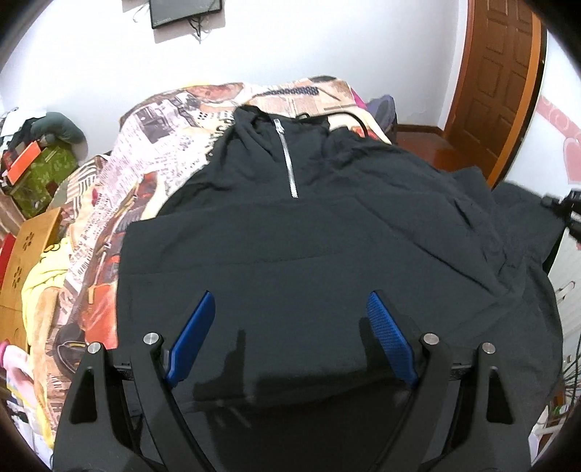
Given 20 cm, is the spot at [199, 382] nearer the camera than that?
Yes
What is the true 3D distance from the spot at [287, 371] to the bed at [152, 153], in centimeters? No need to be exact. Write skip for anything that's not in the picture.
About 48 cm
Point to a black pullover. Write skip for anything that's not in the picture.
[309, 255]
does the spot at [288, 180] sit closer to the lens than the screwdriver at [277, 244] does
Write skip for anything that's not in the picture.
skip
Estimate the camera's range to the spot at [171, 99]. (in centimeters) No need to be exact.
About 48 cm
